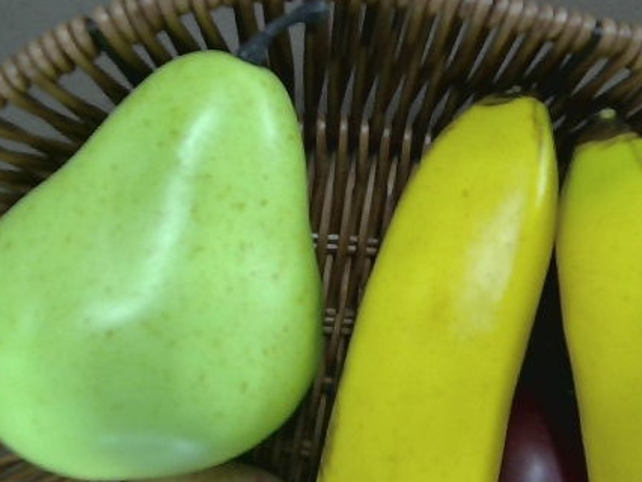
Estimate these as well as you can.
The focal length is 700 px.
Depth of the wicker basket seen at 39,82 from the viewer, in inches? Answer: 5.6 inches
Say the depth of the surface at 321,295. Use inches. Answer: 6.0 inches
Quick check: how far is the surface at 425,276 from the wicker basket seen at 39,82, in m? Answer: 0.087 meters
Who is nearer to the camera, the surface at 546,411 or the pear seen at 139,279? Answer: the pear seen at 139,279
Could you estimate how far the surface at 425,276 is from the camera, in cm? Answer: 12.7 centimeters
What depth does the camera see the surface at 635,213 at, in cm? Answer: 12.8 centimeters
